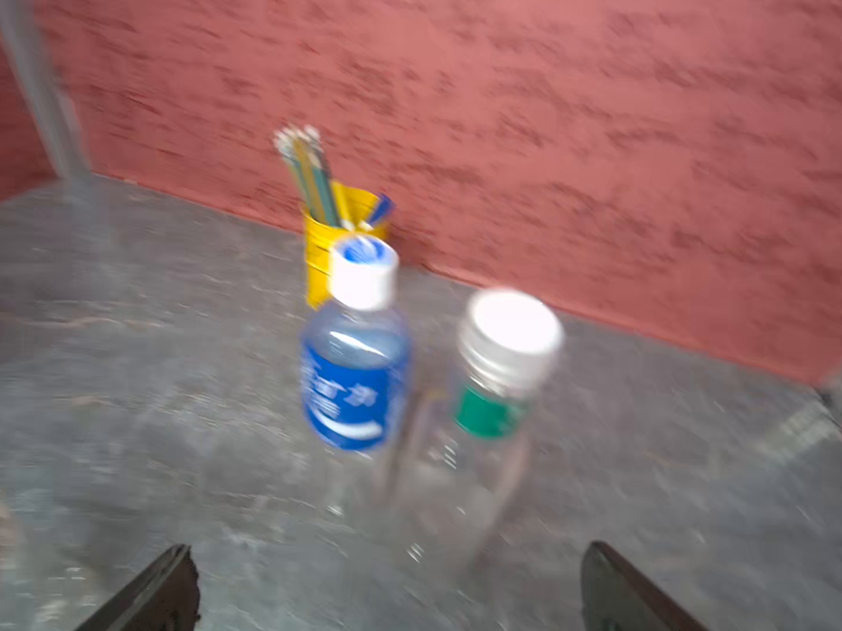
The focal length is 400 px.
In the real world, how wide is the white cap @ [364, 259] (mm)? 31 mm
Figure out whether the yellow pencil cup @ [321, 235] or the bottle @ [466, 445] is nearer the camera. The bottle
Need depth of the white cap @ [364, 259] from the camera. Report lengths in mm. 184 mm
If you stretched a string from the yellow pencil cup @ [321, 235] straight to the bottle @ [466, 445], how long would it be (mm)? 273 mm
